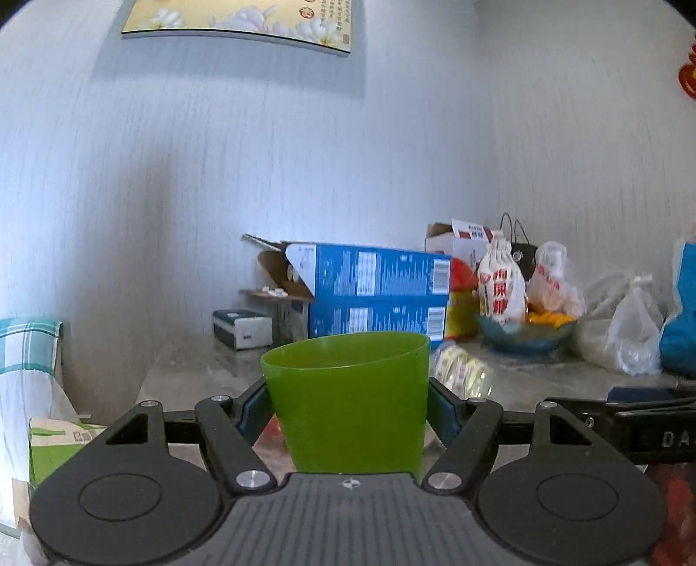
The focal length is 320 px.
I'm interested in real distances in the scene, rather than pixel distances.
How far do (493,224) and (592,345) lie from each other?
74.3 cm

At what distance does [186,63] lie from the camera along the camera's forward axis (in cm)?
59.5

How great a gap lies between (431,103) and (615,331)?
0.928 m

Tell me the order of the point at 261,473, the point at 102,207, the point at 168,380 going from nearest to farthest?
the point at 261,473 < the point at 168,380 < the point at 102,207

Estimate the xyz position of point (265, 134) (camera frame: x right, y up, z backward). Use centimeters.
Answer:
(-21.2, 44.2, -72.9)

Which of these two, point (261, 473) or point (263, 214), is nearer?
point (261, 473)

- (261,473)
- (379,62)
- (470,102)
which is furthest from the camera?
(470,102)

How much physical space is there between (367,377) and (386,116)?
0.989 meters

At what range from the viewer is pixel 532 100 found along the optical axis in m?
0.915

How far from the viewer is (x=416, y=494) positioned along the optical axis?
55 mm

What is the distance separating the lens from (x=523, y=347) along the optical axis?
58.7cm

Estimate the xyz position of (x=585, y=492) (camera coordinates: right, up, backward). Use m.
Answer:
(0.048, -0.038, -0.044)

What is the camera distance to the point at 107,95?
51.5cm

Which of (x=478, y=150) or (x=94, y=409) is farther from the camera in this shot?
(x=478, y=150)

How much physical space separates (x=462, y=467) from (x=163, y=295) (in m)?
0.759

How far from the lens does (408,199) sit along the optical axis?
0.944 m

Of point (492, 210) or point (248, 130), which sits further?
point (492, 210)

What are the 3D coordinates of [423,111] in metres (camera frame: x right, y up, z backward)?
(0.257, 0.667, -0.939)

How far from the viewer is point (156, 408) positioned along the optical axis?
0.085 meters

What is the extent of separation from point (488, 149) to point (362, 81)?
1.926 feet

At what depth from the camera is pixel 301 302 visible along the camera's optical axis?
58.7 centimetres

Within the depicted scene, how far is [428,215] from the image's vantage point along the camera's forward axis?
0.986 m

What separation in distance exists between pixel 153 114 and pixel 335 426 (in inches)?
33.40
